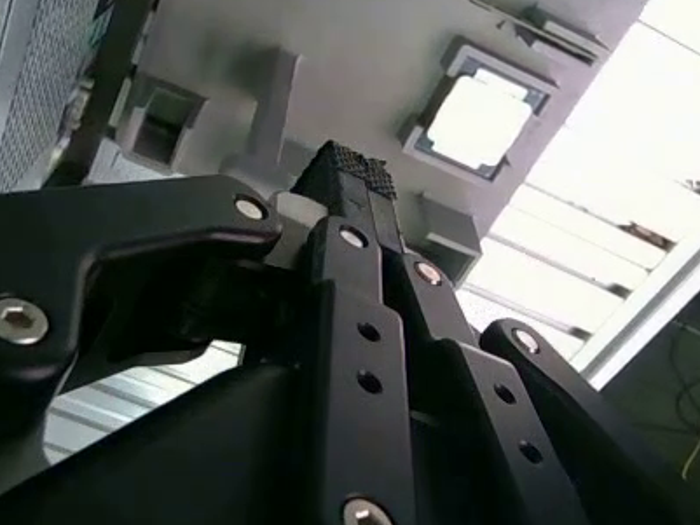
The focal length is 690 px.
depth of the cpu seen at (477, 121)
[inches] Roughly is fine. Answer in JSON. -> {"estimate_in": 14}
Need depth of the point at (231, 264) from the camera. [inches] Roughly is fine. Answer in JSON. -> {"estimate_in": 4}
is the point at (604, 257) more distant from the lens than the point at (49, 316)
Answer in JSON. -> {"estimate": true}
